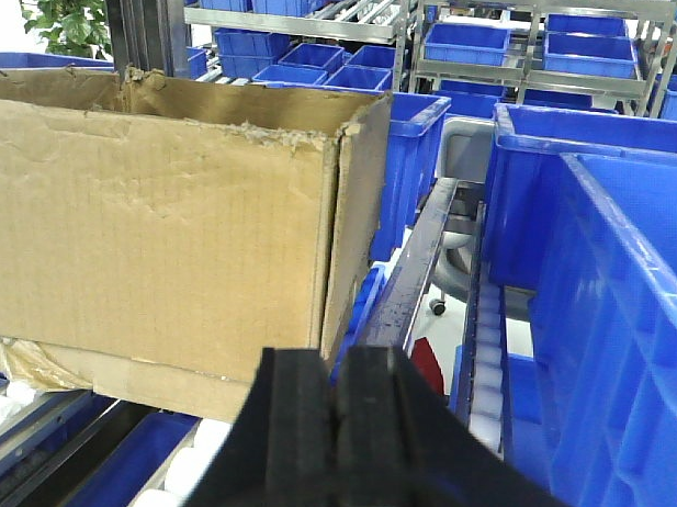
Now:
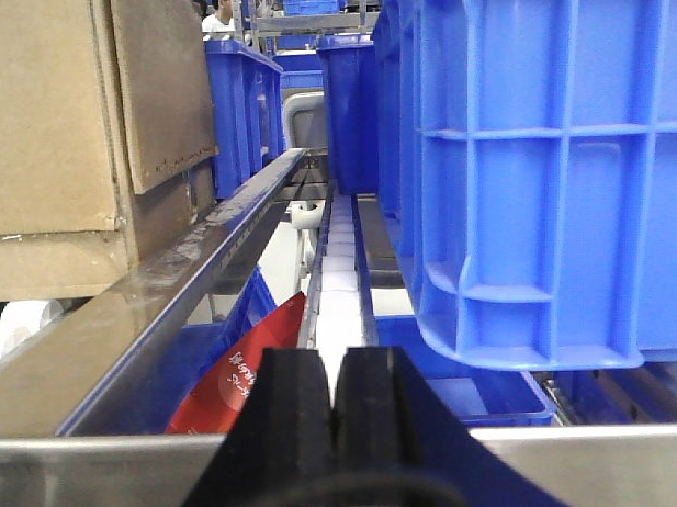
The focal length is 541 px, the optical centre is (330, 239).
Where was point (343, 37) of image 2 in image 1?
[529, 140]
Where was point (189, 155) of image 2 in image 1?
[360, 263]
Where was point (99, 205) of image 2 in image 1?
hidden
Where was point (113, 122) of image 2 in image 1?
[317, 304]
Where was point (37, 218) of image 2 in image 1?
[240, 369]
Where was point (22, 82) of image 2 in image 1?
[251, 270]
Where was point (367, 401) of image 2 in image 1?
on the gripper
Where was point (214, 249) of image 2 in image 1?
hidden
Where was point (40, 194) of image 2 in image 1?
[246, 353]
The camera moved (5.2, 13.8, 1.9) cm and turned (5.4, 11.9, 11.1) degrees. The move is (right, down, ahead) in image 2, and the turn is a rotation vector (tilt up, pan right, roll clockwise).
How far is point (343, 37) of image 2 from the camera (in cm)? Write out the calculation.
Same point in image 1: (529, 140)
Lens distortion: small
Without the rotation = (529, 140) rotated by (-5.4, -11.9, -11.1) degrees = (391, 172)
Shift in y = 172 - 37 = 135 px
Pixels from centre = 172 - 239 = -67 px
Depth = (focal length · move down - pixels from centre · move ahead) / shift = (541 · 13.8 - (-67) · 1.9) / 135 = (7465.8 - (-127.3)) / 135 = 7593.1 / 135 = 56.2 cm
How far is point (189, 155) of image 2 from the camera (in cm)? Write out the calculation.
Same point in image 1: (360, 263)
Lens distortion: small
Without the rotation = (360, 263) rotated by (-5.4, -11.9, -11.1) degrees = (257, 319)
Shift in y = 319 - 155 = 164 px
Pixels from centre = 319 - 239 = 80 px
Depth = (focal length · move down - pixels from centre · move ahead) / shift = (541 · 13.8 - 80 · 1.9) / 164 = (7465.8 - 152) / 164 = 7313.8 / 164 = 44.6 cm
